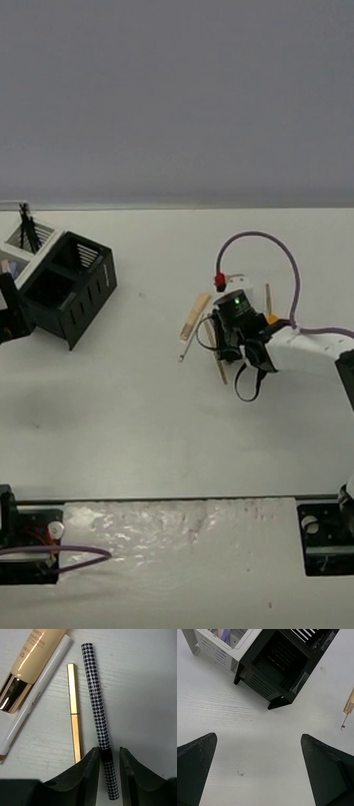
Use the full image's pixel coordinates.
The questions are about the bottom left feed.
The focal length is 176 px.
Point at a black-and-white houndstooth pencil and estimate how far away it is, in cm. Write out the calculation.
Pixel: (99, 718)
Endpoints: (86, 643), (114, 799)
Apparent size = sqrt((114 - 86)^2 + (799 - 643)^2) = 158 px
True size: about 13.0 cm
Distance from the camera = focal length * true size / apparent size = 176 * 13.0 / 158 = 14.5 cm
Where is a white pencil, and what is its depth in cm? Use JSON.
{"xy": [35, 696], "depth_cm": 14.2}
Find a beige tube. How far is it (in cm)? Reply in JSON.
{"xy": [35, 656], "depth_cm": 12.7}
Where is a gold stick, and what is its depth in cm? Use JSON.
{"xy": [74, 710], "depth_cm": 14.2}
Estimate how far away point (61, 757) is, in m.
0.152
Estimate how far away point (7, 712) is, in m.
0.137
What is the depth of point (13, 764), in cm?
15.6
